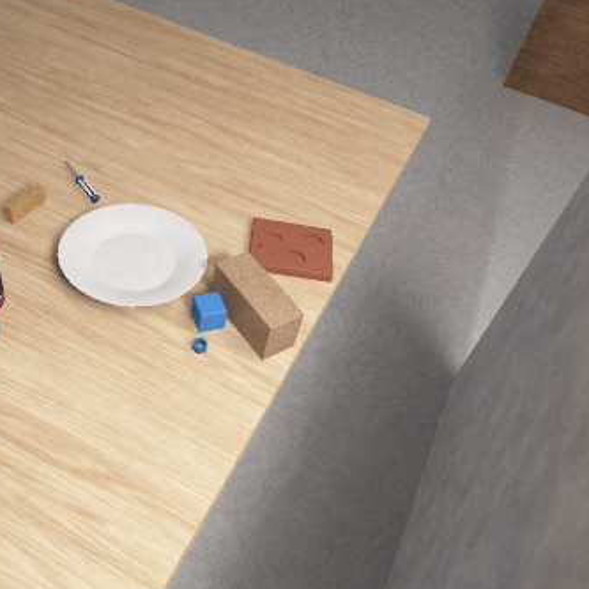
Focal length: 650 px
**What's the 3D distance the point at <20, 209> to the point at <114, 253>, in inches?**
5

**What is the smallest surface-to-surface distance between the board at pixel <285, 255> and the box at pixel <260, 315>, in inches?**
1

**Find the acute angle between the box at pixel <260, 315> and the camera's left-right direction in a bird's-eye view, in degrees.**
53

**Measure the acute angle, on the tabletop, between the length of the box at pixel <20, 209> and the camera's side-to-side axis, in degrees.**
63

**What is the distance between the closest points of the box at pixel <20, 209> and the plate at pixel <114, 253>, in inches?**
3

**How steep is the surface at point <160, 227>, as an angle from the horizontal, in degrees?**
24

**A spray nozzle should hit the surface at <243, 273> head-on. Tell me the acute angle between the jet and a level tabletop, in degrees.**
90

